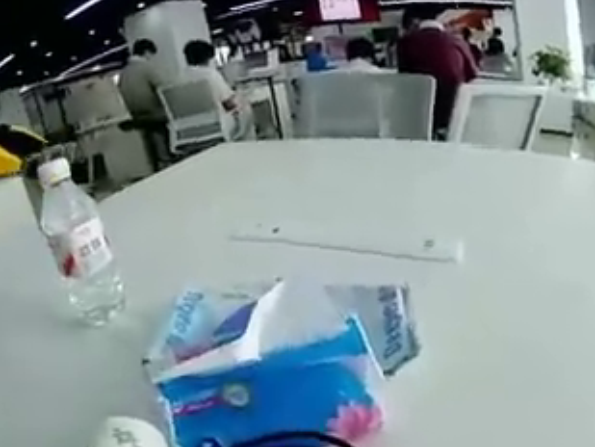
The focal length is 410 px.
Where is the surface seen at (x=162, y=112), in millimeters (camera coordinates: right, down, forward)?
(-989, -884, 2956)

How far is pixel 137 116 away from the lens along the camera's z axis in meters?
3.074

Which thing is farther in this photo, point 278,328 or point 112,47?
point 112,47

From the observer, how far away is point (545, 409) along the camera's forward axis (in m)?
0.236

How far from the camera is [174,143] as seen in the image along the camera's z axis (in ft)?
9.193

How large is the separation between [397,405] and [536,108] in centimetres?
112.1

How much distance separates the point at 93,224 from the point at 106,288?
0.069 meters

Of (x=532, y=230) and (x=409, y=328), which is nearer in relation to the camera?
(x=409, y=328)

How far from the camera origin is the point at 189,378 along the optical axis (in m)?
0.238

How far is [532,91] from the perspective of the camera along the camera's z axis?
101.2 cm

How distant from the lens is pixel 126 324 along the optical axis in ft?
1.269

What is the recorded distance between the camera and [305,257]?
1.575 feet

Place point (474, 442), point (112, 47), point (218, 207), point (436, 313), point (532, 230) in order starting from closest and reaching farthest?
point (474, 442) < point (436, 313) < point (532, 230) < point (218, 207) < point (112, 47)

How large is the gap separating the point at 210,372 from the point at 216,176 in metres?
0.689

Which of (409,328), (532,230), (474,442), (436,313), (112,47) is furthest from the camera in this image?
(112,47)

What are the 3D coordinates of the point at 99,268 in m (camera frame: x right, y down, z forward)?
(-0.195, 0.040, 0.369)

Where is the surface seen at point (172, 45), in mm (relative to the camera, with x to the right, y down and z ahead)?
(-1401, -2242, 4516)

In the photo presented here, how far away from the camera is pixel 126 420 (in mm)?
201

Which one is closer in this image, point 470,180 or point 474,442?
point 474,442

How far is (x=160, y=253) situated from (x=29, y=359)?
0.778 ft

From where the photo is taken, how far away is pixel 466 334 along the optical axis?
0.323 m

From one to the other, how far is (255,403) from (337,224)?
1.142ft

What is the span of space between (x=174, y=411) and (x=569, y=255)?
0.474 m
